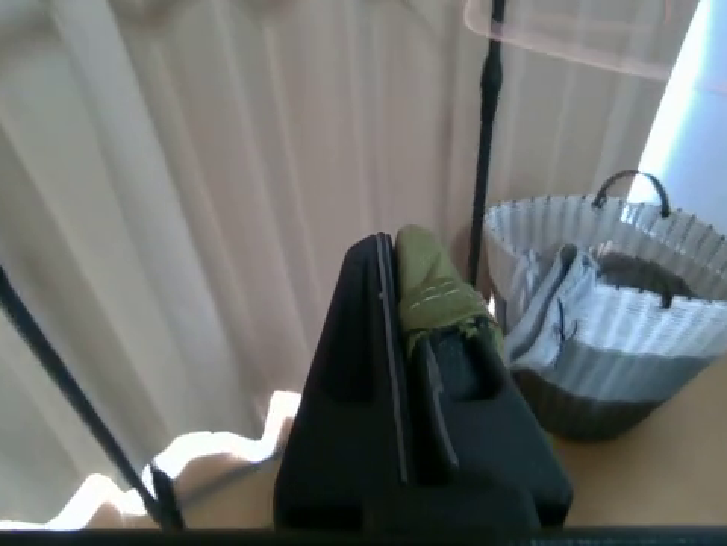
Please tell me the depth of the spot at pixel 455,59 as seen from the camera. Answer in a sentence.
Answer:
Its depth is about 93.3 centimeters.
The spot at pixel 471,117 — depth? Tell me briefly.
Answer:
Somewhere near 102.2 centimeters.
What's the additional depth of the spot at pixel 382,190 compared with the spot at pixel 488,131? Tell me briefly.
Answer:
22.0 centimeters.
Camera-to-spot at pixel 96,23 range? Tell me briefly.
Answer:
About 55.6 centimeters from the camera.
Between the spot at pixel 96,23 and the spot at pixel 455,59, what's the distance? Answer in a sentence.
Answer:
It comes to 61.8 centimeters.
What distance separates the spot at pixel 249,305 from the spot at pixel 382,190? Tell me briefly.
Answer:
37.1 centimeters
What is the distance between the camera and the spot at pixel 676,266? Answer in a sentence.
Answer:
That's 110.2 centimeters.
